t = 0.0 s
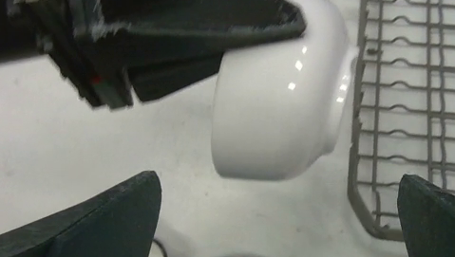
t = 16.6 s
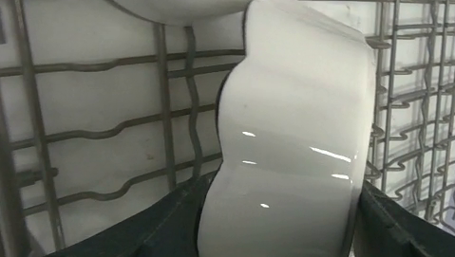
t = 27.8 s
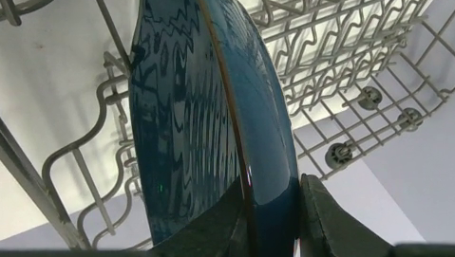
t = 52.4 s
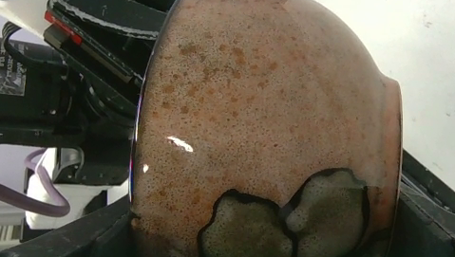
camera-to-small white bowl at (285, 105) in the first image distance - 0.173 m
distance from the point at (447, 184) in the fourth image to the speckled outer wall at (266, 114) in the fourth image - 0.373 m
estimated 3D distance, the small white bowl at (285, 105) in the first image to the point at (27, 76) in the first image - 0.471 m
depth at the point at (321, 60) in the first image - 0.174 m
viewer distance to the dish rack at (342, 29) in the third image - 0.375 m
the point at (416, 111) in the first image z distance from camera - 0.427 m
